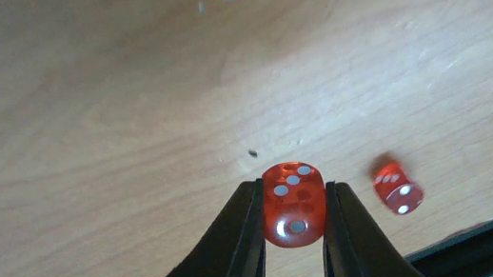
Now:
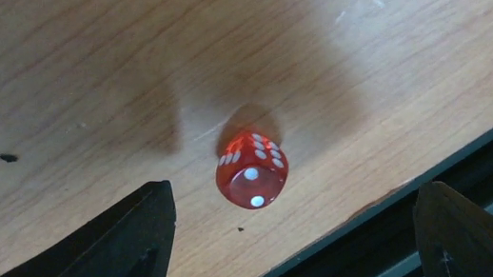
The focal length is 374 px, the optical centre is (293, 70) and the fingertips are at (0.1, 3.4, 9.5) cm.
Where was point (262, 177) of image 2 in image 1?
[411, 194]
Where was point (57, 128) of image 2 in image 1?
[285, 141]
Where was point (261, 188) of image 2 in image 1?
[409, 201]
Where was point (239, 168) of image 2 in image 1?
[398, 184]
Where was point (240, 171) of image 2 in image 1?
[399, 187]
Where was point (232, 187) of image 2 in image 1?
[389, 197]
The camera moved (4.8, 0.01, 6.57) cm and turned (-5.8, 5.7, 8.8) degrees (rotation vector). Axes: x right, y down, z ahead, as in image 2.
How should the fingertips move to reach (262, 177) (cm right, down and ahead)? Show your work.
In image 1: (411, 194)
Lens distortion: small
Without the rotation = (411, 194) rotated by (5.8, -5.7, -8.8) degrees = (383, 135)
Disparity in x = 383 − 262 = 121 px
Pixels from centre = 383 − 293 = 90 px
Depth = (focal length × move right − pixels from centre × move ahead) ÷ disparity = (374 × 4.8 − 90 × 6.57) ÷ 121 = (1795.2 − 591.3) ÷ 121 = 1203.9 ÷ 121 = 9.9 cm
Right of the camera = (x − centre x) × depth ÷ focal length = (262 − 293) × 9.9 ÷ 374 = -0.8 cm
Down from the camera = (y − centre y) × depth ÷ focal length = (177 − 70) × 9.9 ÷ 374 = 2.8 cm
From the fingertips = (right, down, depth) − fingertips = (-0.8, 2.8, 9.9) − (0.1, 3.4, 9.5) = (-0.9, -0.6, 0.4) cm
If I closed now, would that point be between the fingertips? maybe
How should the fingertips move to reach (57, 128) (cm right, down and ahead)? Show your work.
In image 1: (285, 141)
Lens distortion: small
Without the rotation = (285, 141) rotated by (5.8, -5.7, -8.8) degrees = (256, 106)
Disparity in x = 256 − 57 = 199 px
Pixels from centre = 256 − 293 = -37 px
Depth = (focal length × move right − pixels from centre × move ahead) ÷ disparity = (374 × 4.8 − (-37) × 6.57) ÷ 199 = (1795.2 − (-243.09)) ÷ 199 = 2038.29 ÷ 199 = 10.2 cm
Right of the camera = (x − centre x) × depth ÷ focal length = (57 − 293) × 10.2 ÷ 374 = -6.4 cm
Down from the camera = (y − centre y) × depth ÷ focal length = (128 − 70) × 10.2 ÷ 374 = 1.6 cm
From the fingertips = (right, down, depth) − fingertips = (-6.4, 1.6, 10.2) − (0.1, 3.4, 9.5) = (-6.5, -1.8, 0.7) cm
If I closed now, would that point be between the fingertips? no
